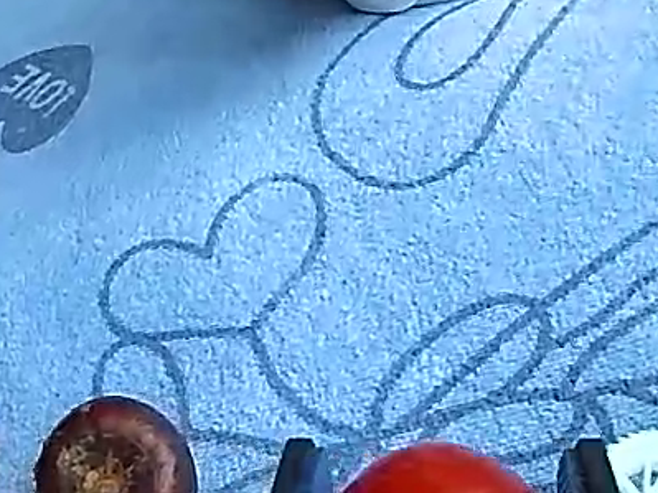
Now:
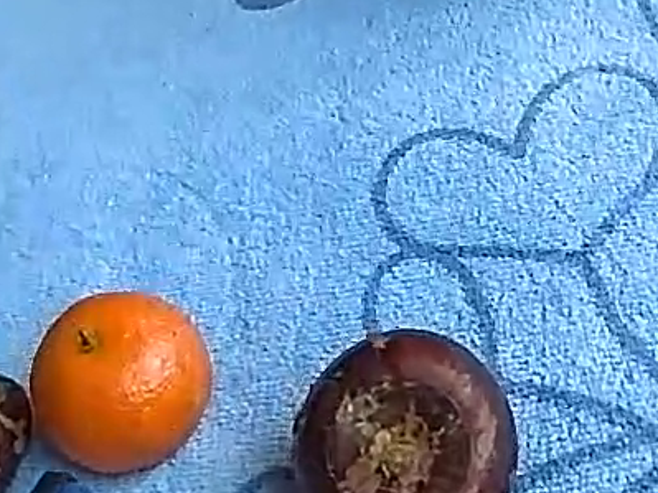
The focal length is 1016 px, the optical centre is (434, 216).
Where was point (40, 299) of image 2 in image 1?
out of view
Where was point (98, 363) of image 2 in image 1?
out of view
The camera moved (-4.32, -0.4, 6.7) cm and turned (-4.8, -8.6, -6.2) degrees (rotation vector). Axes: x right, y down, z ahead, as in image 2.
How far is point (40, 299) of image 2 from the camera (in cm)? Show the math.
In image 1: out of view, so can't triangulate
Depth ≈ 25.4 cm
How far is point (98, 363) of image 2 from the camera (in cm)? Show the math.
In image 1: out of view, so can't triangulate
Depth ≈ 19.7 cm
